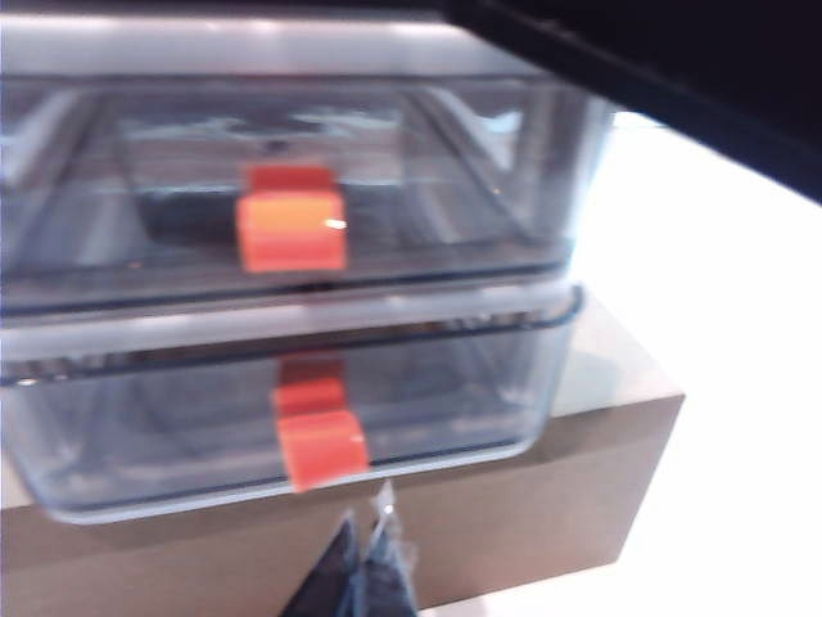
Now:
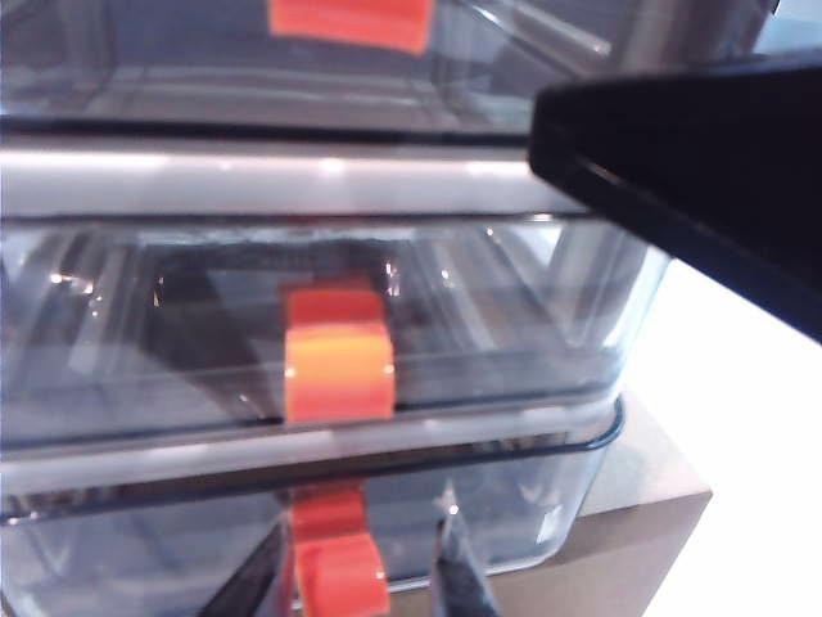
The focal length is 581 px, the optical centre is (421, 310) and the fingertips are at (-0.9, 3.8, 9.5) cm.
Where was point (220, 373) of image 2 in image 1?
[200, 250]
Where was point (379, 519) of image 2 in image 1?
[359, 402]
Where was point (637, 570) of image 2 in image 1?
[622, 473]
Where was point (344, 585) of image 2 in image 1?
[321, 440]
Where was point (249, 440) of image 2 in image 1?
[227, 312]
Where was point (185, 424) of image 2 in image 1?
[166, 295]
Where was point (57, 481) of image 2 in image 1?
[52, 348]
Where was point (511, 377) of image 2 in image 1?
[466, 254]
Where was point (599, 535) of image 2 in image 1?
[577, 434]
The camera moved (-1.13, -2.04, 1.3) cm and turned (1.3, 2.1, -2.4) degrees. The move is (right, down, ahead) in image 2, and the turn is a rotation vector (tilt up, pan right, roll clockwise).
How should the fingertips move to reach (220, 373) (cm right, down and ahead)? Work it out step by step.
In image 1: (200, 250)
Lens distortion: small
Corrected for the turn = (200, 250) rotated by (-1.3, -2.1, 2.4) degrees = (178, 253)
Disparity in y = 253 - 373 = -120 px
Pixels from centre = 253 - 310 = -57 px
Depth = (focal length * move down - pixels from centre * move ahead) / disparity = (581 * (-2.04) - (-57) * 1.3) / (-120) = (-1185.24 - (-74.1)) / (-120) = -1111.14 / (-120) = 9.3 cm
Right of the camera = (x - centre x) * depth / focal length = (220 - 421) * 9.3 / 581 = -3.2 cm
Down from the camera = (y - centre y) * depth / focal length = (373 - 310) * 9.3 / 581 = 1.0 cm
Offset = (right, down, depth) - fingertips = (-3.2, 1.0, 9.3) - (-0.9, 3.8, 9.5) = (-2.3, -2.8, -0.2) cm
Between the fingers? no
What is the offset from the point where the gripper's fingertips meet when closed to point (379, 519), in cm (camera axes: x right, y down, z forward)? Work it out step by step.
In image 1: (359, 402)
Lens distortion: small
Corrected for the turn = (359, 402) rotated by (-1.3, -2.1, 2.4) degrees = (333, 413)
Disparity in y = 413 - 519 = -106 px
Pixels from centre = 413 - 310 = 103 px
Depth = (focal length * move down - pixels from centre * move ahead) / disparity = (581 * (-2.04) - 103 * 1.3) / (-106) = (-1185.24 - 133.9) / (-106) = -1319.14 / (-106) = 12.4 cm
Right of the camera = (x - centre x) * depth / focal length = (379 - 421) * 12.4 / 581 = -0.9 cm
Down from the camera = (y - centre y) * depth / focal length = (519 - 310) * 12.4 / 581 = 4.5 cm
Offset = (right, down, depth) - fingertips = (-0.9, 4.5, 12.4) - (-0.9, 3.8, 9.5) = (0.0, 0.7, 2.9) cm
Between the fingers? no
